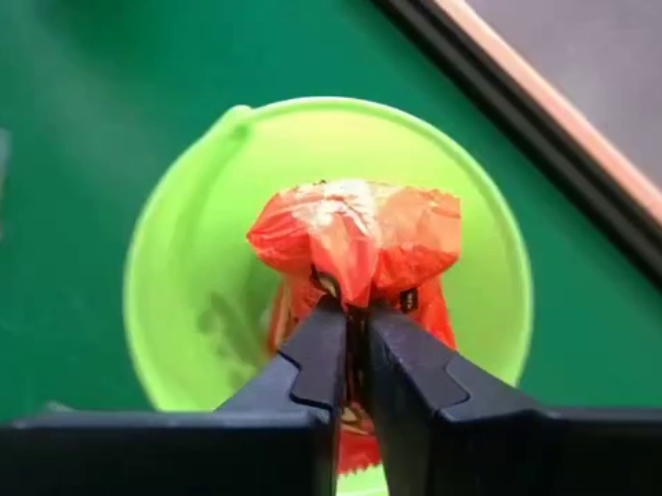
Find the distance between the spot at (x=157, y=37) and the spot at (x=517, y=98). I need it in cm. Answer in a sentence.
They're about 23.4 centimetres apart.
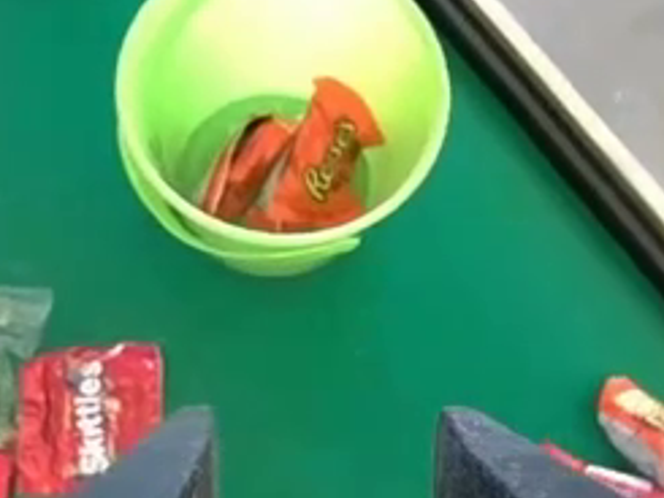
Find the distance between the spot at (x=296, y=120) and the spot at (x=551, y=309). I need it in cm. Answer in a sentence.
They're about 17.5 centimetres apart.
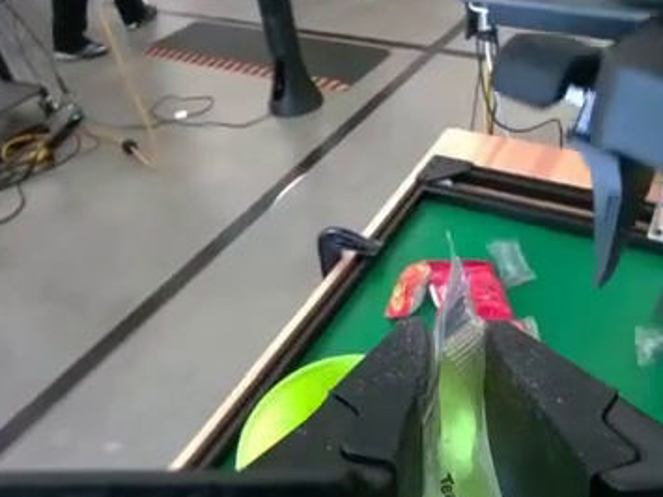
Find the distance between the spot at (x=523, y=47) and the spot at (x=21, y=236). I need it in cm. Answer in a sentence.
They're about 250.8 centimetres apart.
